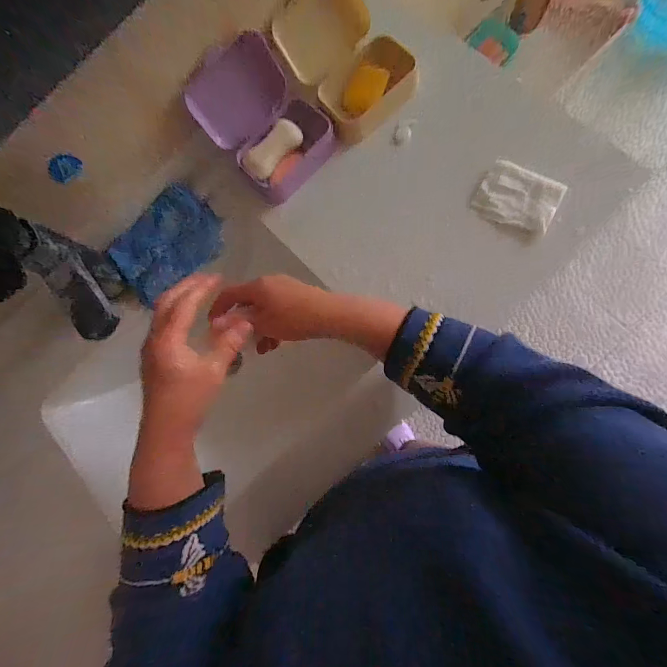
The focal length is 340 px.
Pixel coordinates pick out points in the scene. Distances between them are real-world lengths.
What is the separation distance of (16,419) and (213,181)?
0.57m

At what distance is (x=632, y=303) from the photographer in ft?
3.78

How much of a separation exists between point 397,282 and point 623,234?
123.4cm

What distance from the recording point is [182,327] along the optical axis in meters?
0.28

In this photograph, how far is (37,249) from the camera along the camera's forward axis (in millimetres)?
370

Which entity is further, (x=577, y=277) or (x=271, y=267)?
(x=577, y=277)

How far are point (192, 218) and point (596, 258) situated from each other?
1344mm

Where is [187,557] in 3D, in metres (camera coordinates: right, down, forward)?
(-0.114, 0.174, 0.264)

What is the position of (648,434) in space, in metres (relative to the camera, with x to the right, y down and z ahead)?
(0.199, 0.064, 0.214)

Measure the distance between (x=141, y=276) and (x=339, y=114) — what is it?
362 millimetres

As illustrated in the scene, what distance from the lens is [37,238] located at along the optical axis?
0.37 meters

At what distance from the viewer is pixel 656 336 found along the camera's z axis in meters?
1.12

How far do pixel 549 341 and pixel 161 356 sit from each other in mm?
1267

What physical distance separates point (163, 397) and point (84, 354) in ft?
1.23

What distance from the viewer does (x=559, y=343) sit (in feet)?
3.85

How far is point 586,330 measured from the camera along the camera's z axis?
116.0cm

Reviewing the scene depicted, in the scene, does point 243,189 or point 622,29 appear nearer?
point 243,189

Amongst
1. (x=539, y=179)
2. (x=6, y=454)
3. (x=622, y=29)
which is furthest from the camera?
(x=622, y=29)

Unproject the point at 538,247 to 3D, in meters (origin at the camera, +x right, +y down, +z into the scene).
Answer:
(0.256, -0.108, 0.424)

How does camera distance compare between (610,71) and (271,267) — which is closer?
(271,267)

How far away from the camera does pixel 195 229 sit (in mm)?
502

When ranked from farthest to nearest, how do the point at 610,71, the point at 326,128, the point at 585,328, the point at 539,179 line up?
the point at 610,71 > the point at 585,328 > the point at 326,128 > the point at 539,179

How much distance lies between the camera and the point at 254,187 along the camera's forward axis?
1.584 feet
